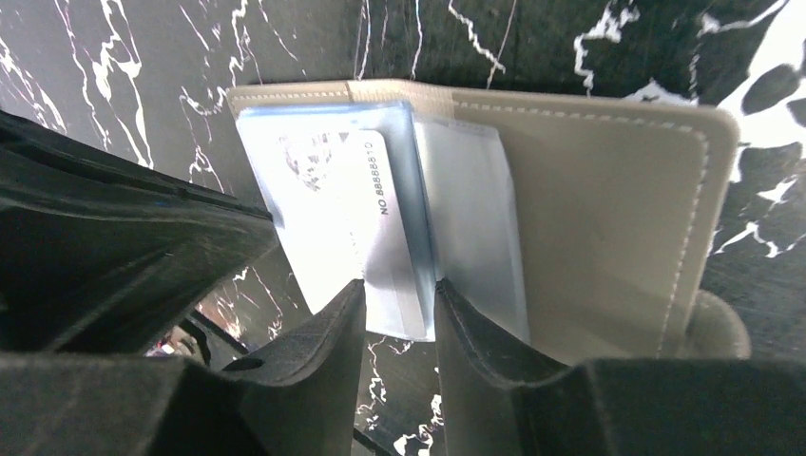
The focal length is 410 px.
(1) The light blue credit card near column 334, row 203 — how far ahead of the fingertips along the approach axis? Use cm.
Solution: 1.8cm
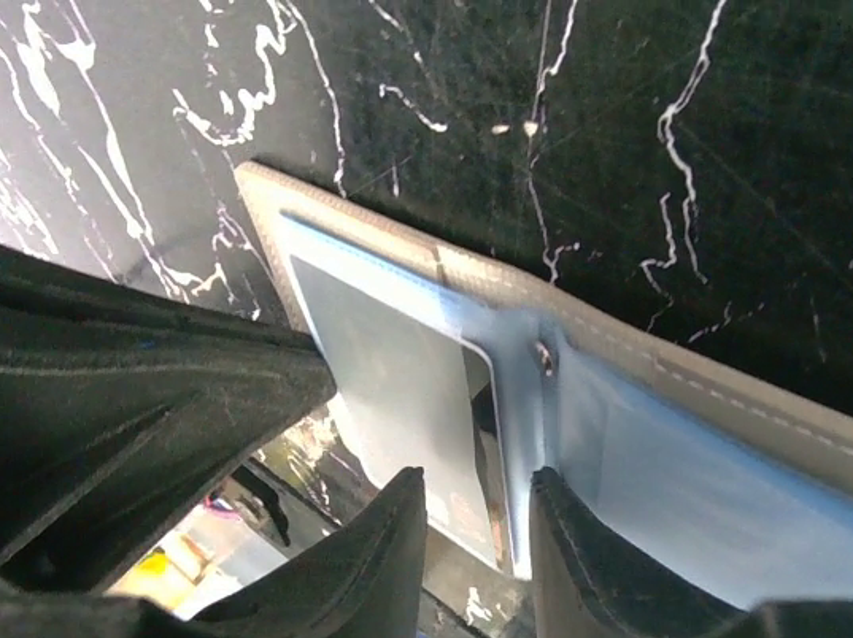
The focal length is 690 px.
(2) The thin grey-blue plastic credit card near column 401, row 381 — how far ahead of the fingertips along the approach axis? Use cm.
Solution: 2.4cm
